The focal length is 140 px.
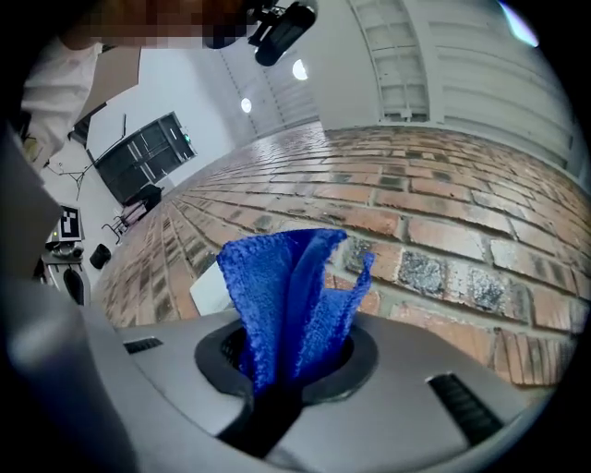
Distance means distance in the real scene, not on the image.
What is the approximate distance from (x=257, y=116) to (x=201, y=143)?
186.6cm

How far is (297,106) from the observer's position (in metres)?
2.84

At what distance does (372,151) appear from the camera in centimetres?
35.3

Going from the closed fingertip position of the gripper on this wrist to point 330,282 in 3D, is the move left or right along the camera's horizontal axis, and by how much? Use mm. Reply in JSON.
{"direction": "right", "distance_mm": 42}

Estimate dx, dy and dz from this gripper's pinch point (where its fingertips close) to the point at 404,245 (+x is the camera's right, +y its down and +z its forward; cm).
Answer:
(13.2, -4.0, 3.1)

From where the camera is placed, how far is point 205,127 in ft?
10.32

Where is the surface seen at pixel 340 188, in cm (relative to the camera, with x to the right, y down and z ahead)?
(8.6, -8.9, 26.0)

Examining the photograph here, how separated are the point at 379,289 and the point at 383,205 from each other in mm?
134

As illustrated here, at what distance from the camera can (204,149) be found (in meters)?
3.34

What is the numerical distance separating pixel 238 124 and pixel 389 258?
5504 millimetres

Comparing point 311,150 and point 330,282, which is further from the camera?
point 311,150

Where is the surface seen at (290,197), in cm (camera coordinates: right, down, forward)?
(-1.3, -8.0, 29.7)

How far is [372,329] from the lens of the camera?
6.5 centimetres

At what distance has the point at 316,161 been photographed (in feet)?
1.38

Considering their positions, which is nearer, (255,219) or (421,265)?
(421,265)

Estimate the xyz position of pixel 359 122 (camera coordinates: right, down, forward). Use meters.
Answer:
(0.405, -0.717, 0.708)

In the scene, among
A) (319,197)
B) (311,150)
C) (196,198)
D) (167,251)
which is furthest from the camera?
(196,198)

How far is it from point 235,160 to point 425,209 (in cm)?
150.2

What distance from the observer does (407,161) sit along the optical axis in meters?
0.26

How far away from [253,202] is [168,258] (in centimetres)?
28.3

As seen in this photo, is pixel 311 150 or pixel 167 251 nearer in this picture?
pixel 167 251

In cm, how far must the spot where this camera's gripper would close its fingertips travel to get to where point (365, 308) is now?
7.0

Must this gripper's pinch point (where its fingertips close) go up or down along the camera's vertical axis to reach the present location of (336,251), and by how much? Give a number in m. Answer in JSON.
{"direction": "up", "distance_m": 0.032}

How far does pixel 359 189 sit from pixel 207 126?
202.57 inches

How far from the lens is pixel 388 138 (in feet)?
1.36

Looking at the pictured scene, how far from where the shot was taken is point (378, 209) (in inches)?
7.49

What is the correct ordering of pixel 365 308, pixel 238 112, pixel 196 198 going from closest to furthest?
pixel 365 308
pixel 196 198
pixel 238 112
